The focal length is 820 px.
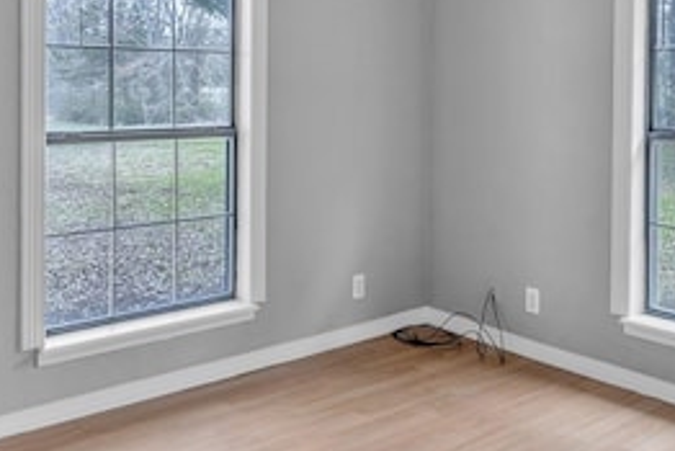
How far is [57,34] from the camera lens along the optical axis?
305 cm

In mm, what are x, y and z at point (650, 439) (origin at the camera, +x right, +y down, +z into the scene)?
(1119, 749, 3109)

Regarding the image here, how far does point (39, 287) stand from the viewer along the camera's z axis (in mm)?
3017

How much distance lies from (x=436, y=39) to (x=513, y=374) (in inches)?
66.7

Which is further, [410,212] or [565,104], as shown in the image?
[410,212]

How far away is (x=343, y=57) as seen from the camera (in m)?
3.89

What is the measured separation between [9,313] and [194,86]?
3.86 feet

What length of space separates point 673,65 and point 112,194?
2348 mm

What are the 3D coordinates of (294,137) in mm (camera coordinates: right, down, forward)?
(-198, -413, 3767)

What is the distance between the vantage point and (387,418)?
328 cm

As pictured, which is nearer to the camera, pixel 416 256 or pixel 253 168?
pixel 253 168

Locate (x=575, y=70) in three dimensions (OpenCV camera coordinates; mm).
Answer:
(1045, -687, 3585)

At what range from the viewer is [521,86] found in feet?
12.5

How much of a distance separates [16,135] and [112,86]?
460 mm

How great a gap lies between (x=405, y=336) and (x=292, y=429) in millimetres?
1222

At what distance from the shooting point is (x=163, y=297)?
3531 mm

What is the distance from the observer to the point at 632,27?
3.35 m

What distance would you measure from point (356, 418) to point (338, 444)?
24 cm

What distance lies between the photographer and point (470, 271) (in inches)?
166

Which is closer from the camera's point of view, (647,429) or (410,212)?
(647,429)

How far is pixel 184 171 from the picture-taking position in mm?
3505
